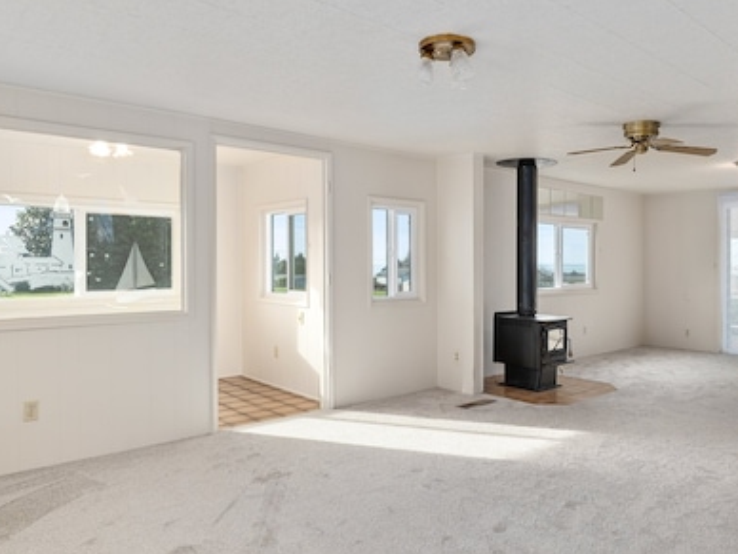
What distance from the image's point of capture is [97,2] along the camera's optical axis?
2.58 meters

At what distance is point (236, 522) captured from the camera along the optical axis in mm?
3057

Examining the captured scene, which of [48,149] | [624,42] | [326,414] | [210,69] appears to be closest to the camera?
[624,42]

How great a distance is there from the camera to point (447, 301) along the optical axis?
6.03 metres

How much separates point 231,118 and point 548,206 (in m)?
4.48

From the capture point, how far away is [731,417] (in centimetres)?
469

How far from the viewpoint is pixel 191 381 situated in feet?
15.1

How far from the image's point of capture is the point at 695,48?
110 inches

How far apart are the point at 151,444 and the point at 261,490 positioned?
1288mm

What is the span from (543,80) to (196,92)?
214 centimetres

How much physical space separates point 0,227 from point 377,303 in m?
2.97

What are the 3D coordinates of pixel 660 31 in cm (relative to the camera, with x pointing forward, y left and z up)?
(261, -134, 113)

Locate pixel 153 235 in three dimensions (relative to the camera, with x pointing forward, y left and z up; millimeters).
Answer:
(4543, 1544, 307)

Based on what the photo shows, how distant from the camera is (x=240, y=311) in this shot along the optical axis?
7134 mm

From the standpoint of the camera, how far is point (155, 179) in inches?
178

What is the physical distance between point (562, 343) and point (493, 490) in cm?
297

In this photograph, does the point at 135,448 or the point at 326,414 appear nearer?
the point at 135,448

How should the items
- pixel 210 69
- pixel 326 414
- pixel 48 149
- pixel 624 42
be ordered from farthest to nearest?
pixel 326 414 > pixel 48 149 > pixel 210 69 > pixel 624 42

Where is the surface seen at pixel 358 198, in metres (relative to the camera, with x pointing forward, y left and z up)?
(5.51, 0.08, 0.71)

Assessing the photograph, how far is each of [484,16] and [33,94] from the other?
2.92 m

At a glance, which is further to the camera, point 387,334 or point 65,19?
point 387,334

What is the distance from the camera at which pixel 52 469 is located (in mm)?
3937

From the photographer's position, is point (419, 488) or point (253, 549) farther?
point (419, 488)
